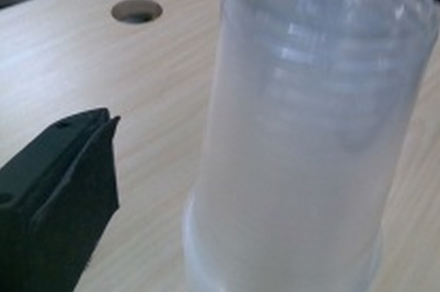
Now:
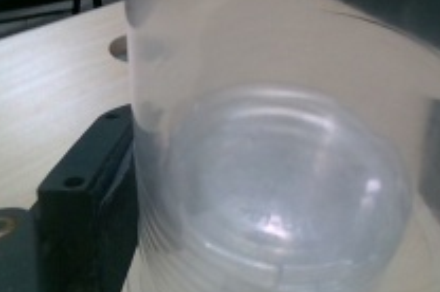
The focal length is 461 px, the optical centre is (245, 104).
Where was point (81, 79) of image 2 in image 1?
[82, 42]
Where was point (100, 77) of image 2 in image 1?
[101, 40]
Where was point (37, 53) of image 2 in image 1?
[37, 21]
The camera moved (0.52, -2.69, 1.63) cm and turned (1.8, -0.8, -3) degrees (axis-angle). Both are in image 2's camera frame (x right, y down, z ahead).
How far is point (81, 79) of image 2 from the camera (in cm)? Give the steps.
Match in image 1: (82, 42)
Lens distortion: small
Without the rotation = (82, 42) rotated by (-1.8, 0.8, 3) degrees = (93, 49)
Parallax in y = 49 - 79 = -30 px
Pixels from centre = 49 - 104 = -55 px
Depth = (focal length * move down - pixels from centre * move ahead) / parallax = (461 * (-2.69) - (-55) * 1.63) / (-30) = (-1240.09 - (-89.65)) / (-30) = -1150.44 / (-30) = 38.3 cm
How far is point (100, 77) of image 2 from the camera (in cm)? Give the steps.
Match in image 1: (101, 40)
Lens distortion: small
Without the rotation = (101, 40) rotated by (-1.8, 0.8, 3) degrees = (112, 48)
Parallax in y = 48 - 77 = -29 px
Pixels from centre = 48 - 104 = -56 px
Depth = (focal length * move down - pixels from centre * move ahead) / parallax = (461 * (-2.69) - (-56) * 1.63) / (-29) = (-1240.09 - (-91.28)) / (-29) = -1148.81 / (-29) = 39.6 cm
